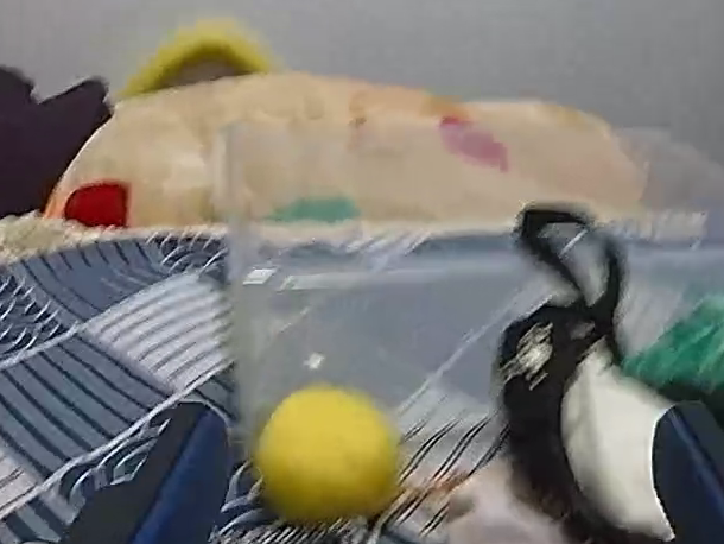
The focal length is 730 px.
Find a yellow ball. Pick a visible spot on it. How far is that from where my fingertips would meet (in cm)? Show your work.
Where the fingertips would meet: pixel (443, 418), depth ≈ 13.1 cm
Yellow ball: pixel (324, 454), depth ≈ 21.5 cm
Forward = object depth - fingertip depth = 21.5 - 13.1 = 8.4 cm
Right of the fingertips ≈ -3.7 cm
Down from the fingertips ≈ 3.5 cm
Straight-line distance = sqrt(forward^2 + right^2 + down^2) = sqrt(8.4^2 + (-3.7)^2 + 3.5^2) = 9.8 cm
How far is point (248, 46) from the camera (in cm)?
153.2
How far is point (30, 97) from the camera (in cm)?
81.5
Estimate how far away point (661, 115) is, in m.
1.893
